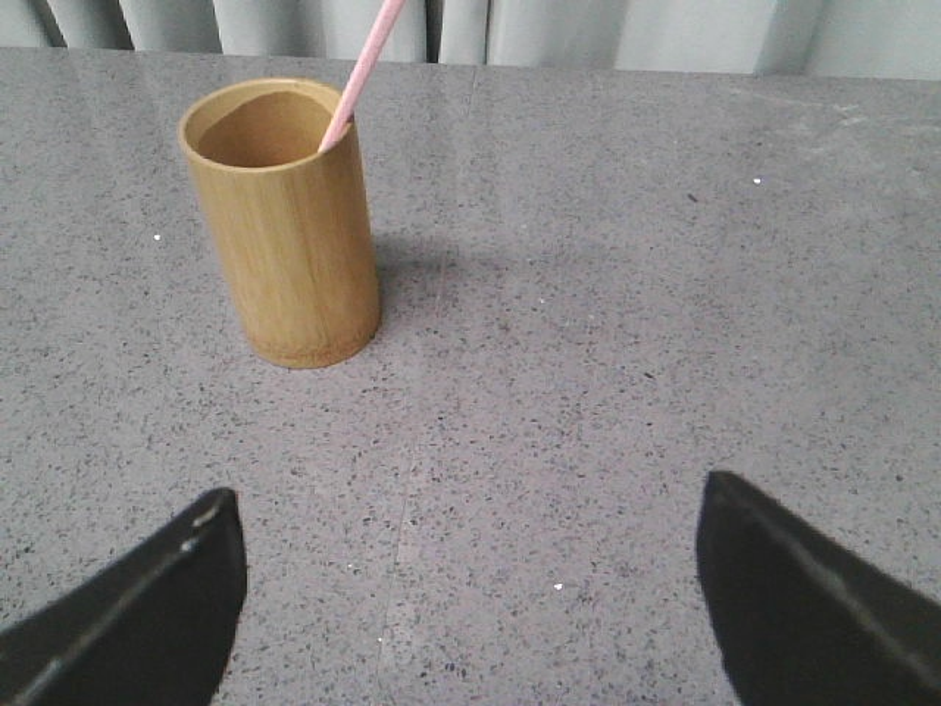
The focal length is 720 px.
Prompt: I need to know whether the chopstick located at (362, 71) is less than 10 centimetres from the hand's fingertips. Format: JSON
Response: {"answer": false}

